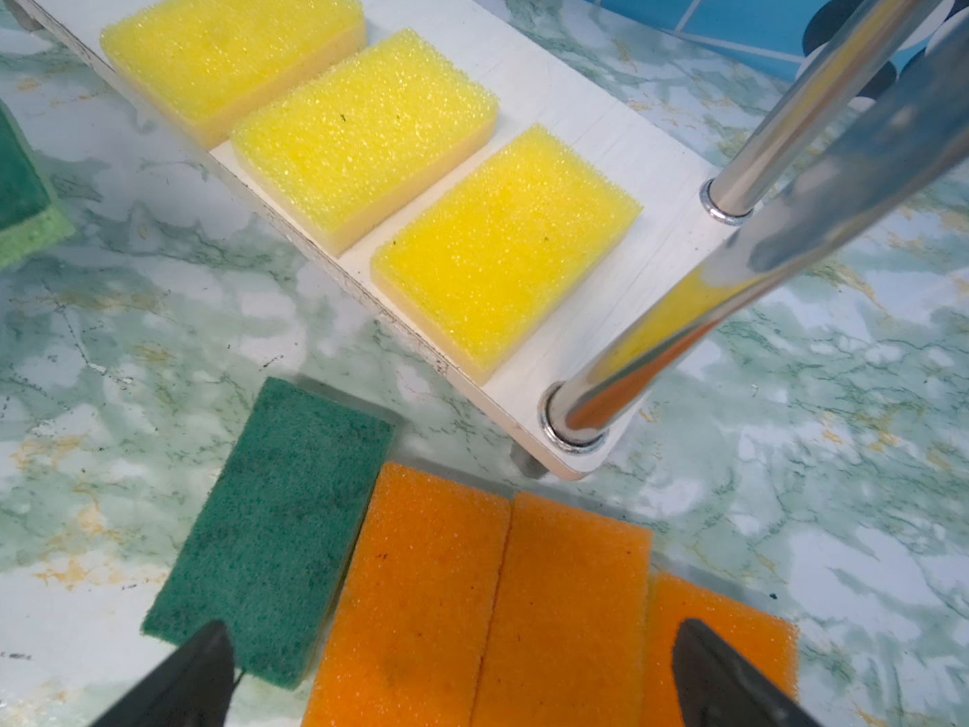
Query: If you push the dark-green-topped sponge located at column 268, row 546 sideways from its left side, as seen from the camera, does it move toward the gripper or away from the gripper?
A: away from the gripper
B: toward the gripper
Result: B
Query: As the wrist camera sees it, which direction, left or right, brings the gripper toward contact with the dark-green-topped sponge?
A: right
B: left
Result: B
